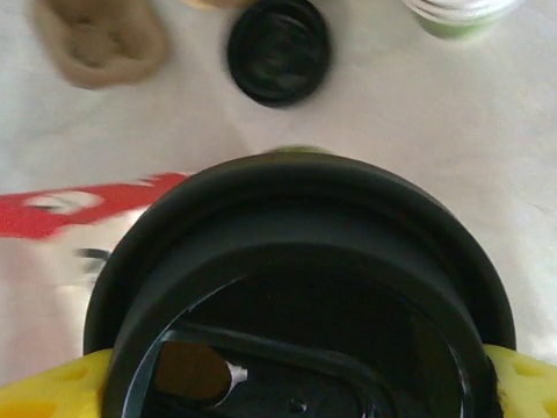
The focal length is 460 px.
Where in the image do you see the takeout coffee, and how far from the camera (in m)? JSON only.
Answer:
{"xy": [301, 317], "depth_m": 0.079}

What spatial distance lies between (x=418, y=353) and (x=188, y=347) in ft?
0.13

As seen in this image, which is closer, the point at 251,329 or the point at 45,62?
the point at 251,329

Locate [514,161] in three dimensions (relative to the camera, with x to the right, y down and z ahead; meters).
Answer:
(0.193, -0.038, 0.366)

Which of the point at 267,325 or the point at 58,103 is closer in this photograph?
the point at 267,325

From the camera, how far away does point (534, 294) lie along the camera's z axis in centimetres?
37.3

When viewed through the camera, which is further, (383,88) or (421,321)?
(383,88)

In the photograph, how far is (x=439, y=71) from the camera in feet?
1.23

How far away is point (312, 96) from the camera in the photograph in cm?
41.2

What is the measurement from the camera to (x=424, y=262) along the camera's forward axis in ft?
0.26

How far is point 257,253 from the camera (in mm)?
72

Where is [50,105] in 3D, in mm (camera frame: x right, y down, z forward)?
(-253, -115, 508)

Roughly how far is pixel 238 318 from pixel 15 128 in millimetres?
549

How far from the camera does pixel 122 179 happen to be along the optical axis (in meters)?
0.49

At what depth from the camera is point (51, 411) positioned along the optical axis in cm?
6.9

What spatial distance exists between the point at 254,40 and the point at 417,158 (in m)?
0.17

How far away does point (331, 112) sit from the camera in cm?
40.9

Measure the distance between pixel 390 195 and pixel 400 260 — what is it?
0.01m
